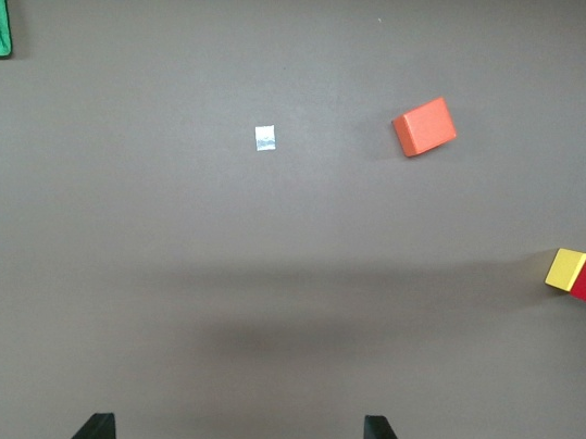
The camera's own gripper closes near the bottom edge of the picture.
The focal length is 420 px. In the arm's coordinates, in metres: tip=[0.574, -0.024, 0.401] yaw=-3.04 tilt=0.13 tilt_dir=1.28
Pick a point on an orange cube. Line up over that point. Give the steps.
Orange cube: pixel (424, 127)
Going straight down, the gripper lands at: (274, 249)
Error right in the image ≈ 0.176 m
Error up in the image ≈ 0.147 m
Image right, in the arm's axes = (cos(yaw), sin(yaw)) = (cos(-3.04), sin(-3.04)) = (-0.995, -0.101)
Image up, in the arm's axes = (-sin(yaw), cos(yaw)) = (0.101, -0.995)
Move = error right × image right + error up × image up = 0.176 × (-0.995, -0.101) + 0.147 × (0.101, -0.995) = (-0.160, -0.164) m
Target = tip + move = (0.574, -0.024) + (-0.160, -0.164) = (0.414, -0.188) m
Length of the move = √((-0.160)² + (-0.164)²) = 0.229 m
Lined up already (within 0.02 m)? 0.229 ≥ 0.02, so no
